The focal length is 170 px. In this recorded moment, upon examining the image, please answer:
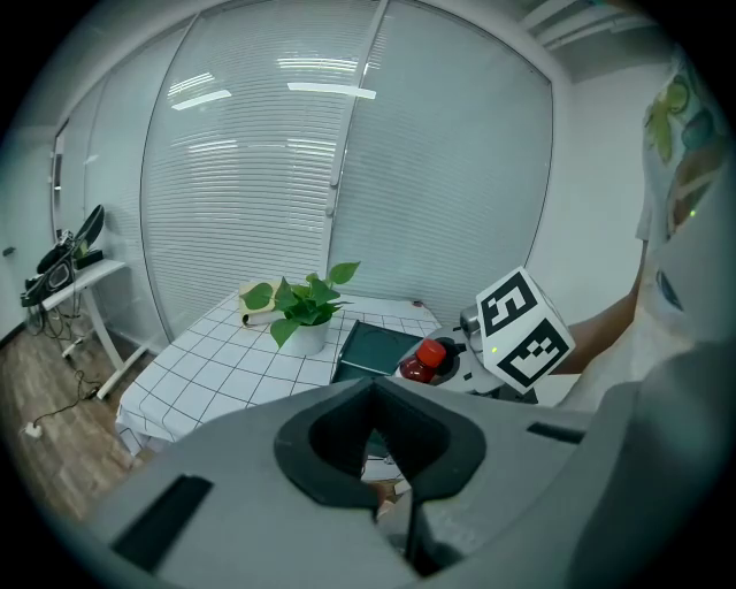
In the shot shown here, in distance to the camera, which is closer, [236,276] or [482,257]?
[236,276]

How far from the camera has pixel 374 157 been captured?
1.841ft

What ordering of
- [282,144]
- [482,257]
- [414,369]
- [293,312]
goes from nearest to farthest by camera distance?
[414,369], [293,312], [282,144], [482,257]

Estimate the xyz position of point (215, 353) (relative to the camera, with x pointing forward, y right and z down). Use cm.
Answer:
(31.2, -35.6, 13.9)

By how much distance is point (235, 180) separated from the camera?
1.755ft

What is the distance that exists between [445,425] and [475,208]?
0.873 meters

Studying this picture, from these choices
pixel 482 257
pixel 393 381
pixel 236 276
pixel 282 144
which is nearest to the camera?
pixel 393 381

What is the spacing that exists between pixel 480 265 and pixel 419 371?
802mm

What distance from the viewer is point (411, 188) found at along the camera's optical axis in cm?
61.8

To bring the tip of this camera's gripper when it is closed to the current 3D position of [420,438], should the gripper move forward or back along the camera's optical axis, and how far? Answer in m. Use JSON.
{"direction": "back", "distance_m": 0.045}

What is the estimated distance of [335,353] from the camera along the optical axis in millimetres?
414

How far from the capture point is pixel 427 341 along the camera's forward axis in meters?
0.196

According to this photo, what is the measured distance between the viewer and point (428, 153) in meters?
0.565

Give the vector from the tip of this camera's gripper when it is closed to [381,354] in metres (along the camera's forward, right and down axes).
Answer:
(0.232, 0.015, 0.071)

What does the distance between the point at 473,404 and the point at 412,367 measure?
134 millimetres

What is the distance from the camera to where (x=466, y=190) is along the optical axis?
2.071 ft

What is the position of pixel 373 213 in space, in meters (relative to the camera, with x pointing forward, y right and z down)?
(0.647, 0.014, -0.317)

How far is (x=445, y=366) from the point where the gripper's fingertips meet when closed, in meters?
0.125

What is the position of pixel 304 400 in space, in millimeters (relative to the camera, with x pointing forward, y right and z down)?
(70, -30, 49)

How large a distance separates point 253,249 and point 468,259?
976 millimetres

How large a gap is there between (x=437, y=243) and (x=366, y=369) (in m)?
0.629

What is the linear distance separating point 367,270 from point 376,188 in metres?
0.337

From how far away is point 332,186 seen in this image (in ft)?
1.900

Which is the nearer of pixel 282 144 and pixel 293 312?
pixel 293 312

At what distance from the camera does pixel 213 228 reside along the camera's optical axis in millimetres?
595

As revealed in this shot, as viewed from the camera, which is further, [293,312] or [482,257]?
[482,257]

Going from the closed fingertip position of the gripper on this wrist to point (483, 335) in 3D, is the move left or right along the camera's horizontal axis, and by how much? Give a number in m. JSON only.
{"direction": "right", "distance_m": 0.093}
